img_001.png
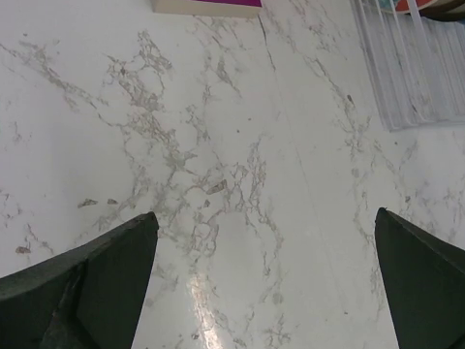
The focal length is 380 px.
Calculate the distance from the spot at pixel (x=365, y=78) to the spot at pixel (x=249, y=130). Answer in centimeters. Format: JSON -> {"result_cm": 21.8}
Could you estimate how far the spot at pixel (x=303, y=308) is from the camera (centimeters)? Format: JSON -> {"result_cm": 41.2}
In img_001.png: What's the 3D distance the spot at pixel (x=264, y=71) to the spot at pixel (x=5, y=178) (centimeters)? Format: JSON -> {"result_cm": 29.6}
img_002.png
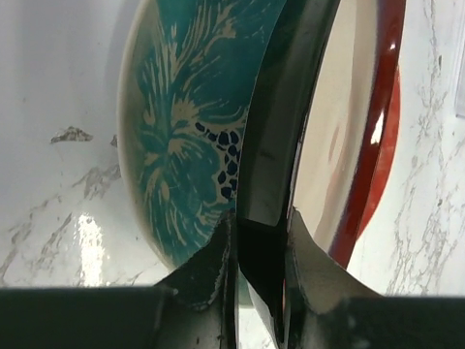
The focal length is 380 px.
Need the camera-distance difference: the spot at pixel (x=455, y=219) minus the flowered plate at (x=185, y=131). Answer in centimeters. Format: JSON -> {"result_cm": 28.2}
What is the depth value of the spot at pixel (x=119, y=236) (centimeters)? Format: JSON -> {"result_cm": 18.6}
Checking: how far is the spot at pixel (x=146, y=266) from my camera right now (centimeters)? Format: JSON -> {"result_cm": 19.7}
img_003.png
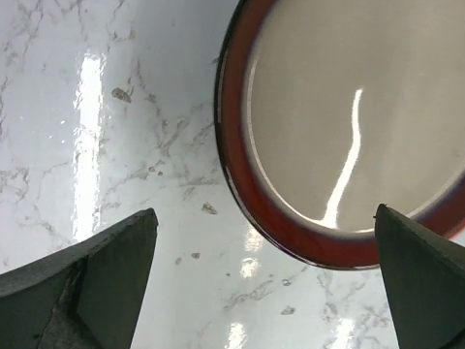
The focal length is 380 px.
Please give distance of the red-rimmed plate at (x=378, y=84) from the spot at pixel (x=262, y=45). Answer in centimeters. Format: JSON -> {"result_cm": 7.7}
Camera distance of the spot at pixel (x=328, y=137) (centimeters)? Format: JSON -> {"result_cm": 22.7}
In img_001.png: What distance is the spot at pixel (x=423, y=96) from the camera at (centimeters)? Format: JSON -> {"result_cm": 58.0}
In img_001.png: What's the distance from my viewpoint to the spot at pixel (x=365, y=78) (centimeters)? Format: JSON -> {"result_cm": 53.6}
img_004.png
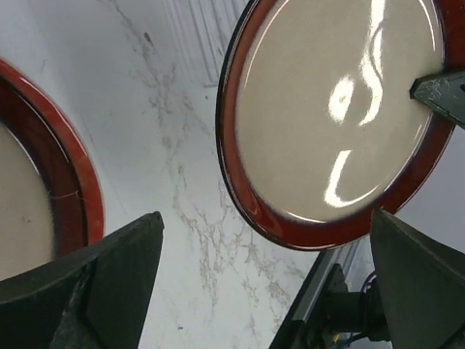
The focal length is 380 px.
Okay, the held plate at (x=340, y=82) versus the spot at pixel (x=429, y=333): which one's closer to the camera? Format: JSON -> {"result": "spot at pixel (x=429, y=333)"}
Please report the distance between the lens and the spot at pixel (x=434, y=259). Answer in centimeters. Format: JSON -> {"result_cm": 8.9}
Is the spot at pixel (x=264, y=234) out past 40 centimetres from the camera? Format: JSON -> {"result": false}
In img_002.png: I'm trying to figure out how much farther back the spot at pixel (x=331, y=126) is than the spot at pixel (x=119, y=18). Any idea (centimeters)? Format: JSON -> {"result_cm": 4.2}
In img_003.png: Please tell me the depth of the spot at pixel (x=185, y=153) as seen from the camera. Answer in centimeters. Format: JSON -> {"result_cm": 22.9}
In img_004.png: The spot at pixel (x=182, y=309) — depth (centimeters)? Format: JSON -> {"result_cm": 36.1}
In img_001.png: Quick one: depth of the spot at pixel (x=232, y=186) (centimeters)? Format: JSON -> {"result_cm": 41.4}
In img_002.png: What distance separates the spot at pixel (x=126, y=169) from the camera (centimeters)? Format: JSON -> {"result_cm": 17.9}
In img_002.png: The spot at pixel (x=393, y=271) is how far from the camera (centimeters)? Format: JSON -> {"result_cm": 37.4}
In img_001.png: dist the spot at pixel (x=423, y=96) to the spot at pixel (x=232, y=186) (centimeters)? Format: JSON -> {"result_cm": 37.4}
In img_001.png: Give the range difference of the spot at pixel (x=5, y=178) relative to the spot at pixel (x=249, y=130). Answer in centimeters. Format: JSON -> {"result_cm": -10.3}
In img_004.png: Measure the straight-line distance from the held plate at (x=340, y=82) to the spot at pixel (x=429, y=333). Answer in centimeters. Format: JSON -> {"result_cm": 17.5}
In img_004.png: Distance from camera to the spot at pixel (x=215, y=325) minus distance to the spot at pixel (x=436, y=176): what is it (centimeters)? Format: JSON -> {"result_cm": -33.5}
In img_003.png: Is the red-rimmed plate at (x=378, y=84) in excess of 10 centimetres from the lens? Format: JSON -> {"result": true}
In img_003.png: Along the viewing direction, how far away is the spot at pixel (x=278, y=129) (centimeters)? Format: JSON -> {"result_cm": 21.8}
